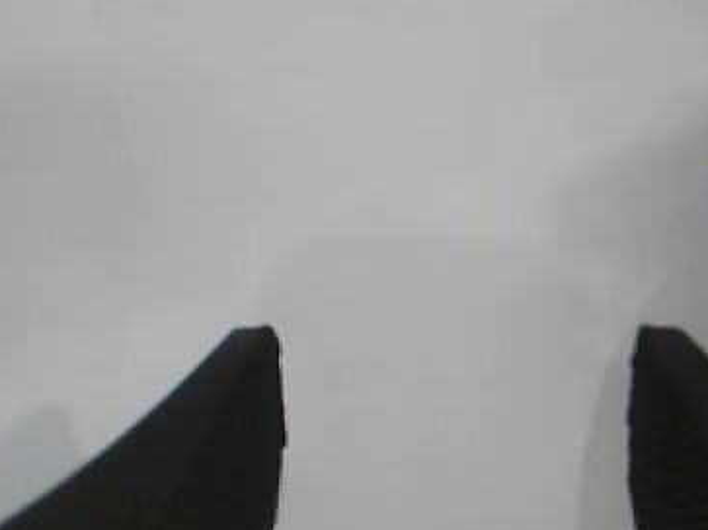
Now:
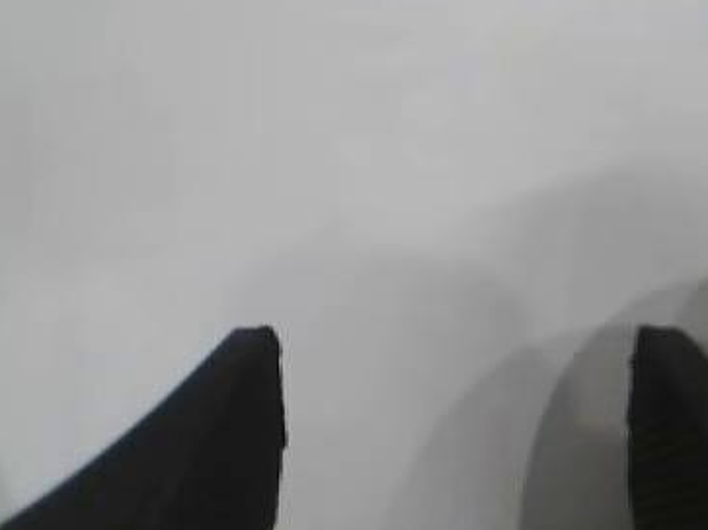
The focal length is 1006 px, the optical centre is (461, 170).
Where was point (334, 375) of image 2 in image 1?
[335, 414]
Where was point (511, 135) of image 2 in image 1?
[569, 141]
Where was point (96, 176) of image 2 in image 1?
[72, 160]
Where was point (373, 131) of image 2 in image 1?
[406, 127]
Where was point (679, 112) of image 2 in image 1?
out of view
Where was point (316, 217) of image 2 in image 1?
[331, 224]
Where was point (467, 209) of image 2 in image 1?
[510, 225]
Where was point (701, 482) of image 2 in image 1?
on the gripper
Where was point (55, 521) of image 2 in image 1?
on the gripper
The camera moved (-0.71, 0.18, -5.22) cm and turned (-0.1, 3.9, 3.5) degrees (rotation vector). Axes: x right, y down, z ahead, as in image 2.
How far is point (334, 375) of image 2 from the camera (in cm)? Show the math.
In image 1: (335, 414)
Lens distortion: small
Corrected for the turn = (335, 414) rotated by (0.1, -3.9, -3.5) degrees = (280, 424)
Shift in x = 280 - 334 = -54 px
Pixels from centre = 280 - 461 = -181 px
Depth = (focal length * move right - pixels from centre * move ahead) / shift = (1006 * (-0.71) - (-181) * (-5.22)) / (-54) = (-714.26 - 944.82) / (-54) = -1659.08 / (-54) = 30.7 cm
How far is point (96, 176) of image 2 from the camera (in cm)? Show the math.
In image 1: (72, 160)
Lens distortion: small
Corrected for the turn = (72, 160) rotated by (0.1, -3.9, -3.5) degrees = (-9, 185)
Shift in x = -9 - 96 = -105 px
Pixels from centre = -9 - 461 = -470 px
Depth = (focal length * move right - pixels from centre * move ahead) / shift = (1006 * (-0.71) - (-470) * (-5.22)) / (-105) = (-714.26 - 2453.4) / (-105) = -3167.66 / (-105) = 30.2 cm
